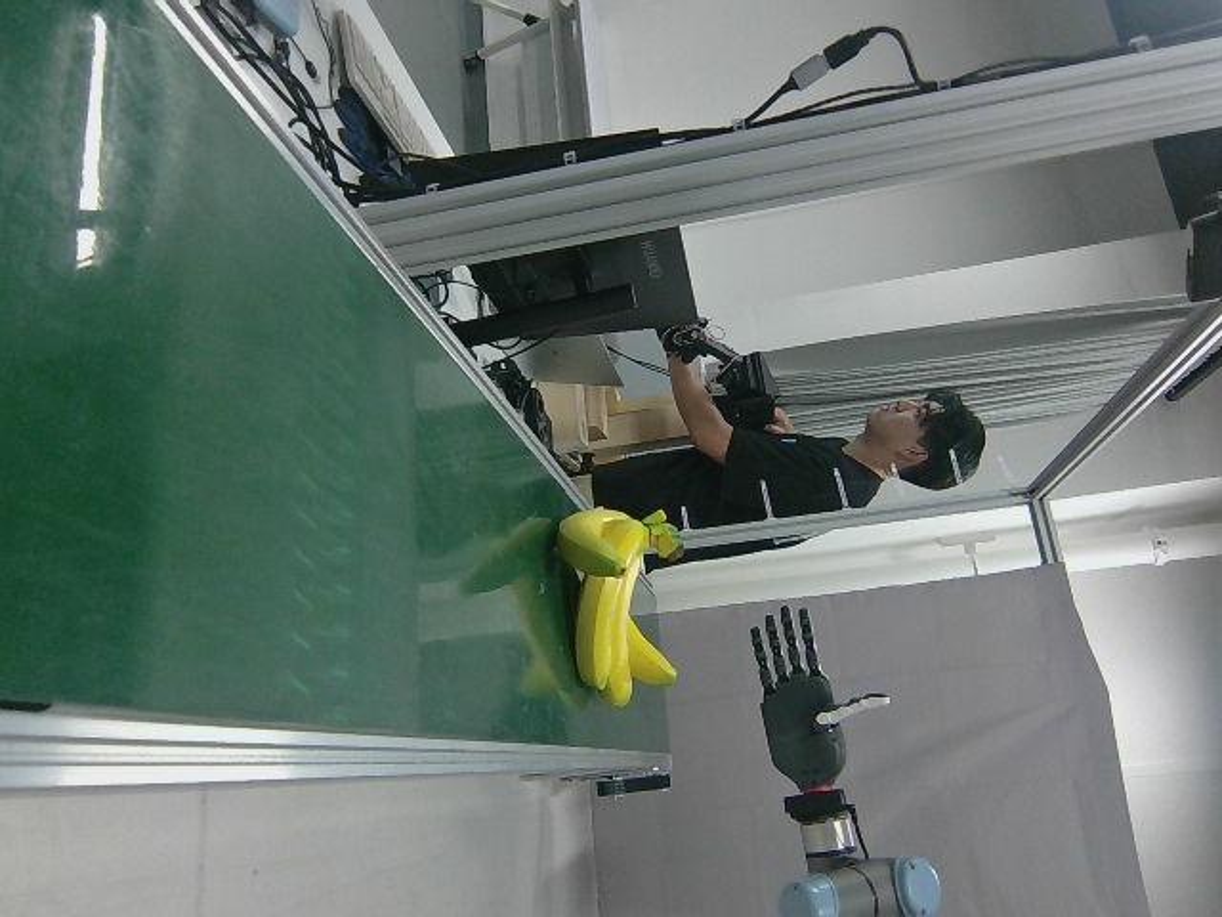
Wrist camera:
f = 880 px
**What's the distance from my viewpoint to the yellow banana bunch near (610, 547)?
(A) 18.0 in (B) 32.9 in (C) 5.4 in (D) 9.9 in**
(B) 32.9 in

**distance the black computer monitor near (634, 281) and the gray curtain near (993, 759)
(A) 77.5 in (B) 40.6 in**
(B) 40.6 in

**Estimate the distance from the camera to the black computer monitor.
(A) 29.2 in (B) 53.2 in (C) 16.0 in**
(B) 53.2 in

